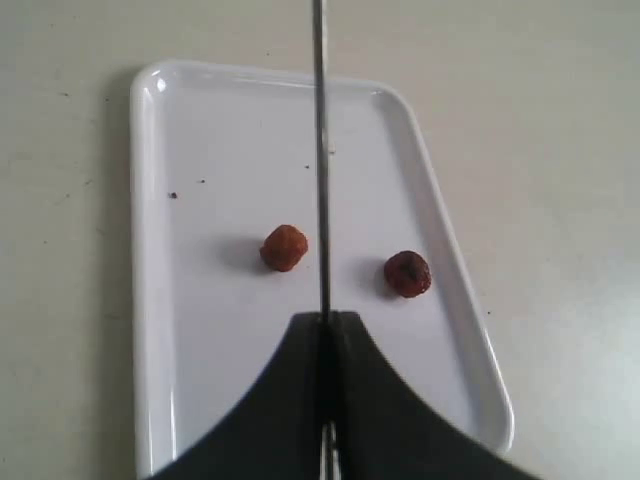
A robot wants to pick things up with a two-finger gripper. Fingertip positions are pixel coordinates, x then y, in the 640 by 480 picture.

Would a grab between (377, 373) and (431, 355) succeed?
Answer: No

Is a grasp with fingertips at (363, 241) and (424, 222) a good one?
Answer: No

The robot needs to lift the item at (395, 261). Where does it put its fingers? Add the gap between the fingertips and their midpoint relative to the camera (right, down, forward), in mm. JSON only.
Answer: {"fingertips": [[369, 293], [432, 267]], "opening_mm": 50, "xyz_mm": [51, 37, 295]}

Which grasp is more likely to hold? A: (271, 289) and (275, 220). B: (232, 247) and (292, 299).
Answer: A

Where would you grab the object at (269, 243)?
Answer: [[251, 229], [309, 280]]

